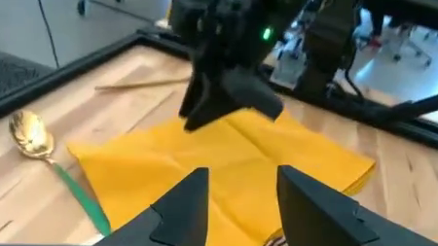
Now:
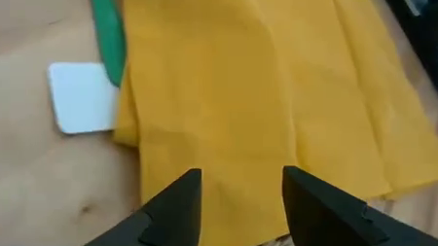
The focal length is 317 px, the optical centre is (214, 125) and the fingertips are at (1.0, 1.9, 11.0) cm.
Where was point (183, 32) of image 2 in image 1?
[131, 197]
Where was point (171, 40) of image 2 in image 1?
[127, 204]
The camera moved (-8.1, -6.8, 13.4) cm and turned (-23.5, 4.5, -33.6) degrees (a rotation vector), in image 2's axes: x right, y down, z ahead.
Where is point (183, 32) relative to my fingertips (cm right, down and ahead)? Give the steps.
Match in image 1: (131, 197)
Lens distortion: small
Without the rotation = (131, 197) rotated by (23.5, -4.5, 33.6) degrees = (114, 4)
Shift in x = 114 - 183 = -69 px
Pixels from centre = 114 - 214 = -100 px
Depth = (focal length * move right - pixels from centre * move ahead) / shift = (317 * (-8.1) - (-100) * 13.4) / (-69) = (-2567.7 - (-1340)) / (-69) = -1227.7 / (-69) = 17.8 cm
Right of the camera = (x - centre x) * depth / focal length = (183 - 214) * 17.8 / 317 = -1.7 cm
Down from the camera = (y - centre y) * depth / focal length = (32 - 125) * 17.8 / 317 = -5.2 cm
From the fingertips = (right, down, depth) - fingertips = (-1.7, -5.2, 17.8) - (1.0, 1.9, 11.0) = (-2.7, -7.1, 6.8) cm
Between the fingers? no
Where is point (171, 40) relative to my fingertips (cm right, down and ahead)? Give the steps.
Match in image 1: (127, 204)
Lens distortion: small
Without the rotation = (127, 204) rotated by (23.5, -4.5, 33.6) degrees = (107, 8)
Shift in x = 107 - 171 = -64 px
Pixels from centre = 107 - 214 = -107 px
Depth = (focal length * move right - pixels from centre * move ahead) / shift = (317 * (-8.1) - (-107) * 13.4) / (-64) = (-2567.7 - (-1433.8)) / (-64) = -1133.9 / (-64) = 17.7 cm
Right of the camera = (x - centre x) * depth / focal length = (171 - 214) * 17.7 / 317 = -2.4 cm
Down from the camera = (y - centre y) * depth / focal length = (40 - 125) * 17.7 / 317 = -4.7 cm
From the fingertips = (right, down, depth) - fingertips = (-2.4, -4.7, 17.7) - (1.0, 1.9, 11.0) = (-3.4, -6.6, 6.7) cm
Between the fingers? no
